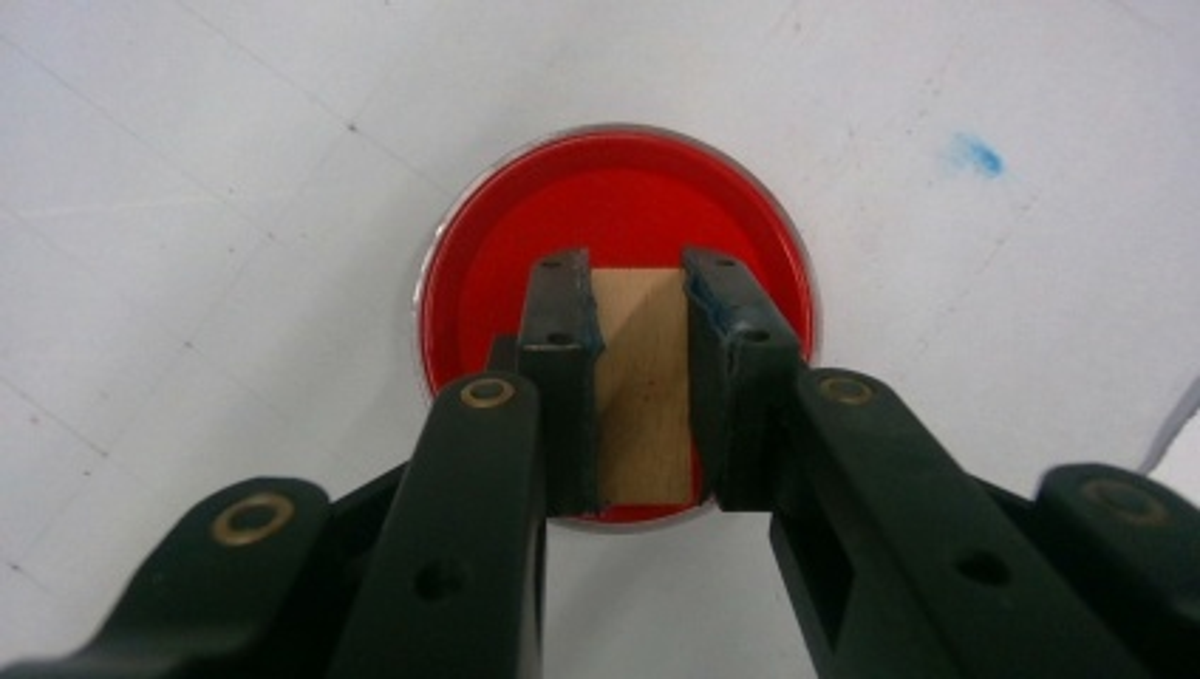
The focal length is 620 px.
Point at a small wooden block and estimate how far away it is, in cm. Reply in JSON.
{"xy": [643, 389], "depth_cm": 9.5}
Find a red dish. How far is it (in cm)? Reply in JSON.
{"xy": [624, 193], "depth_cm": 12.2}
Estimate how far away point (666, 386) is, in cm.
9.4
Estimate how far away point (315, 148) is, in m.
0.14
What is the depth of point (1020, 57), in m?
0.13
